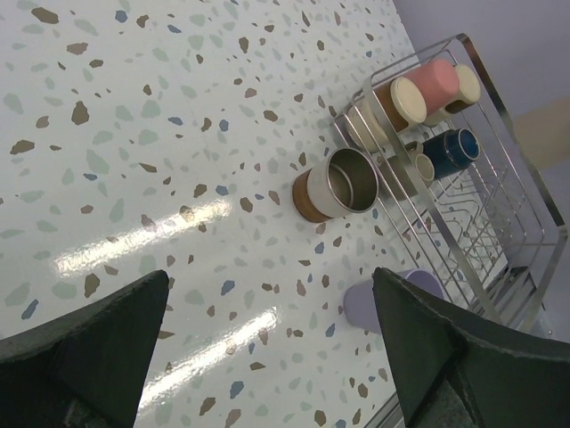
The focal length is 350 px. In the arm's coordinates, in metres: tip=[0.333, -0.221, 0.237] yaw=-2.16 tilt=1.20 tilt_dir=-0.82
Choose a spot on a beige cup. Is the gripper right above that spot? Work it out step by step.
Beige cup: pixel (321, 186)
Where the gripper would land: (161, 300)
Error right in the picture ≈ 0.142 m
Error up in the picture ≈ 0.122 m
Picture right, in the arm's axes = (cos(yaw), sin(yaw)) = (cos(-2.16), sin(-2.16)) = (-0.556, -0.831)
Picture up, in the arm's axes = (-sin(yaw), cos(yaw)) = (0.831, -0.556)
Move = error right × picture right + error up × picture up = 0.142 × (-0.556, -0.831) + 0.122 × (0.831, -0.556) = (0.022, -0.186) m
Target = tip + move = (0.333, -0.221) + (0.022, -0.186) = (0.355, -0.407) m
Length of the move = √(0.022² + (-0.186)²) = 0.187 m
Lined up (within 0.02 m)? 0.187 ≥ 0.02, so no
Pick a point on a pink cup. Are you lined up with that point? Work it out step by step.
Pink cup: pixel (436, 79)
Where the gripper would land: (161, 300)
Error right in the picture ≈ 0.289 m
Error up in the picture ≈ 0.281 m
Picture right, in the arm's axes = (cos(yaw), sin(yaw)) = (cos(-2.16), sin(-2.16)) = (-0.556, -0.831)
Picture up, in the arm's axes = (-sin(yaw), cos(yaw)) = (0.831, -0.556)
Move = error right × picture right + error up × picture up = 0.289 × (-0.556, -0.831) + 0.281 × (0.831, -0.556) = (0.073, -0.396) m
Target = tip + move = (0.333, -0.221) + (0.073, -0.396) = (0.406, -0.617) m
Length of the move = √(0.073² + (-0.396)²) = 0.403 m
Lined up (within 0.02 m)? 0.403 ≥ 0.02, so no
